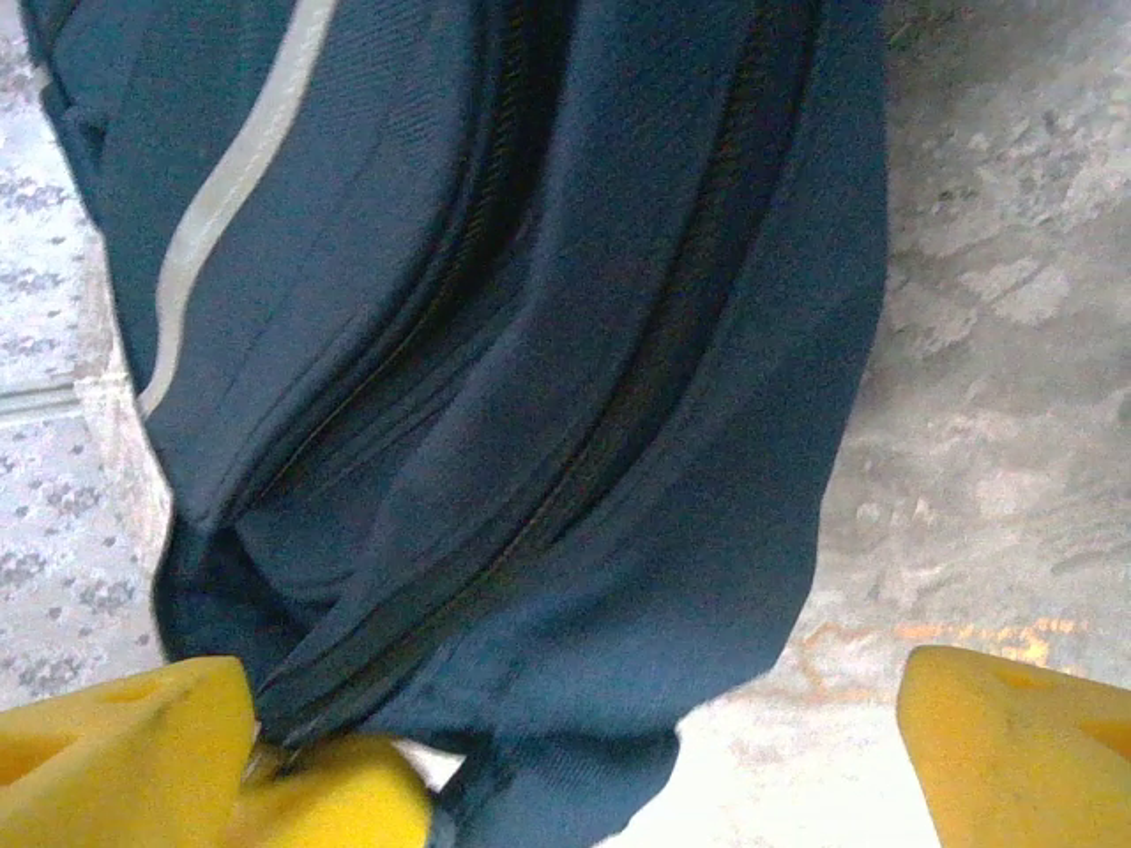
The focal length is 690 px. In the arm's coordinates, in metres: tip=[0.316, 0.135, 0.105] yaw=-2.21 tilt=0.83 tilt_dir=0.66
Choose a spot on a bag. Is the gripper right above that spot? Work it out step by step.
Bag: at (571, 484)
Where the gripper would land: (653, 640)
Error right in the picture ≈ -0.004 m
Error up in the picture ≈ 0.027 m
Picture right, in the arm's axes = (cos(yaw), sin(yaw)) = (cos(-2.21), sin(-2.21)) = (-0.597, -0.803)
Picture up, in the arm's axes = (-sin(yaw), cos(yaw)) = (0.803, -0.597)
Move = error right × picture right + error up × picture up = -0.004 × (-0.597, -0.803) + 0.027 × (0.803, -0.597) = (0.024, -0.013) m
New position = tip + move = (0.316, 0.135) + (0.024, -0.013) = (0.340, 0.122) m
Distance to move = √(0.024² + (-0.013)²) = 0.027 m
Lined up (within 0.02 m)? 0.027 ≥ 0.02, so no
